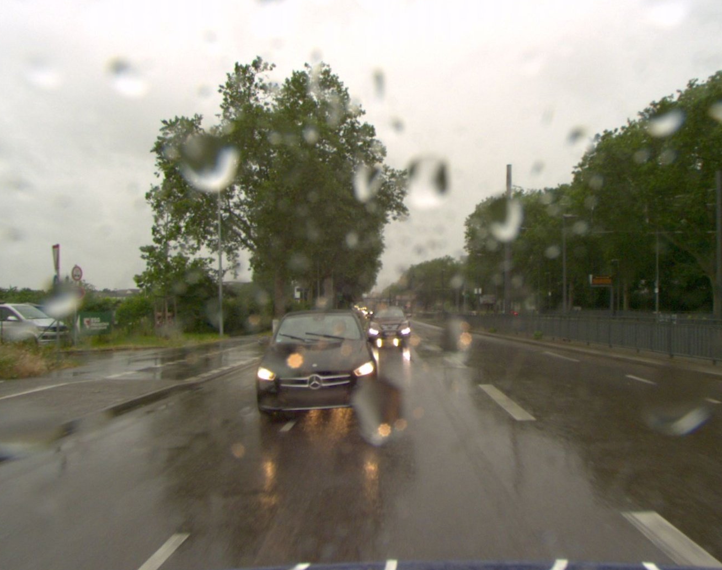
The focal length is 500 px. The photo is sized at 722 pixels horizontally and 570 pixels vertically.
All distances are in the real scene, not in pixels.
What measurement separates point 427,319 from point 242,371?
43877 millimetres

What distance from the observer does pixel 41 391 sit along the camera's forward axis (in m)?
10.1

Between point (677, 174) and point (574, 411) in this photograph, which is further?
point (677, 174)

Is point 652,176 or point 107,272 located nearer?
point 107,272

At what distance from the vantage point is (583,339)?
15937mm

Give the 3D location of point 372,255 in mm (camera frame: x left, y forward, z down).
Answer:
(-1794, 65695, -3726)

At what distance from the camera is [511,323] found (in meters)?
23.7

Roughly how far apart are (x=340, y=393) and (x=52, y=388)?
7.22 m

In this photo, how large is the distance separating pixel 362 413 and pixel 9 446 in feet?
14.3

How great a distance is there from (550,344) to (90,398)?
1502 cm

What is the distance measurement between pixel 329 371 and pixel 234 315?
3481 centimetres

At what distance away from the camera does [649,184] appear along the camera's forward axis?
37.5 meters

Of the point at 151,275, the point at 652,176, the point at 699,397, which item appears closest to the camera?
the point at 699,397

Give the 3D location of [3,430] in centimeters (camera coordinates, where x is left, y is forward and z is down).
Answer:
(489, 718, 201)

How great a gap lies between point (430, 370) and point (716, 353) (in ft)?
20.7

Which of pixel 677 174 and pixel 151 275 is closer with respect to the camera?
pixel 151 275

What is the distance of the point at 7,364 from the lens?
1140 centimetres

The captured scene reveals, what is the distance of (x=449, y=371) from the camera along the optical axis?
12306 millimetres

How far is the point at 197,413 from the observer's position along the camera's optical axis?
27.8 feet

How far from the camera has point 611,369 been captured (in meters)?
12.0

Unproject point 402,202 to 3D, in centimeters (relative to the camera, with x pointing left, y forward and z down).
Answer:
(-337, 3833, -620)

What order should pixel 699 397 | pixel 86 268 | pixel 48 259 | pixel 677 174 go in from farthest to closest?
pixel 677 174 > pixel 86 268 > pixel 48 259 > pixel 699 397

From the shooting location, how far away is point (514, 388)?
9499mm
